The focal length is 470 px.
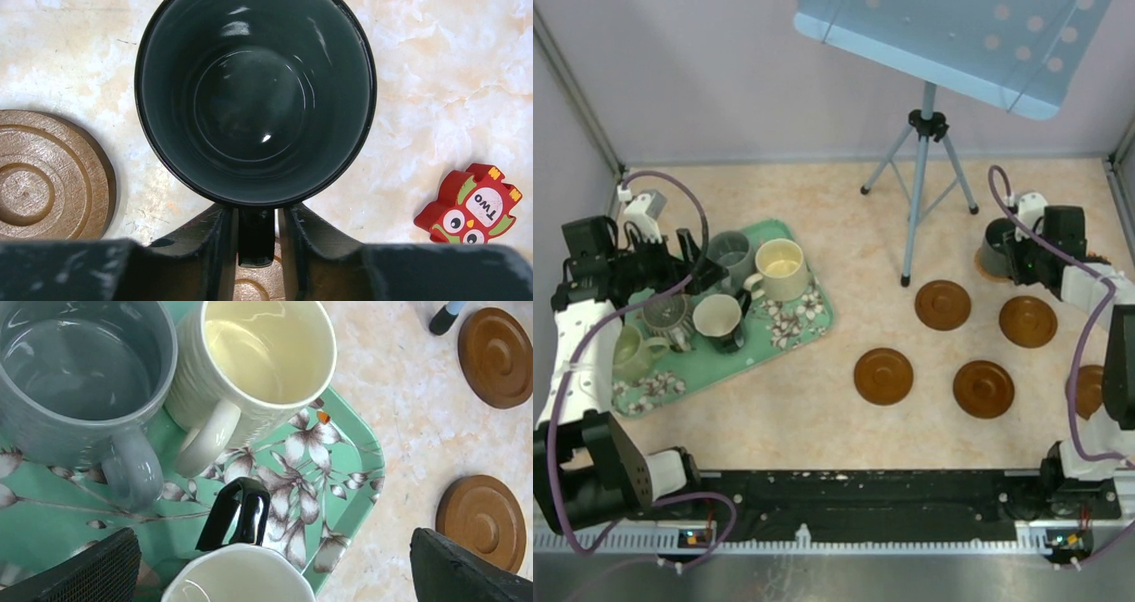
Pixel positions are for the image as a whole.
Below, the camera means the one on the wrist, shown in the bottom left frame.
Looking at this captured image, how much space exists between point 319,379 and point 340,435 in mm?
99

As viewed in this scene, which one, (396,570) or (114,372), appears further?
(396,570)

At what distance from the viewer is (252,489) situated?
247 mm

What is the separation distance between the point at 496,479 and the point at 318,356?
25.4 cm

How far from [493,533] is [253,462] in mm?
255

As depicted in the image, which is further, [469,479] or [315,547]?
[469,479]

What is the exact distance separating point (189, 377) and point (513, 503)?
13.87 inches

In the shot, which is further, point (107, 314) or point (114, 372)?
point (114, 372)

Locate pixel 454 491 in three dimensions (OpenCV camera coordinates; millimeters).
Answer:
(173, 37, 429)

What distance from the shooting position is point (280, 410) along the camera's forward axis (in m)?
0.28

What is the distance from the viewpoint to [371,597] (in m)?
0.38

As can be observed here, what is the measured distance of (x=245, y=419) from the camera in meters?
0.29

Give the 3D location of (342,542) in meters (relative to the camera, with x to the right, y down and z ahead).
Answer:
(0.059, 0.071, 0.360)

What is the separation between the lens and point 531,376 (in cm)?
51.2

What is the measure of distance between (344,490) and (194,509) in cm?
12.8

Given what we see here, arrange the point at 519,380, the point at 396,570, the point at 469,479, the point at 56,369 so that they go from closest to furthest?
the point at 56,369 → the point at 396,570 → the point at 469,479 → the point at 519,380

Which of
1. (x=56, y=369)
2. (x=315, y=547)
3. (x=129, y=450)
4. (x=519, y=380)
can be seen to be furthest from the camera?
(x=519, y=380)

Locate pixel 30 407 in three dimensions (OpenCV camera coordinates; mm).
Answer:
(-109, -20, 218)

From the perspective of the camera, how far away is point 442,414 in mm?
457

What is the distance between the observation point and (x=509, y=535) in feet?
1.47

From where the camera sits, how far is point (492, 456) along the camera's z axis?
0.48m

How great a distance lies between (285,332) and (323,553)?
0.546ft

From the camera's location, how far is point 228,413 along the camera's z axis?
271mm
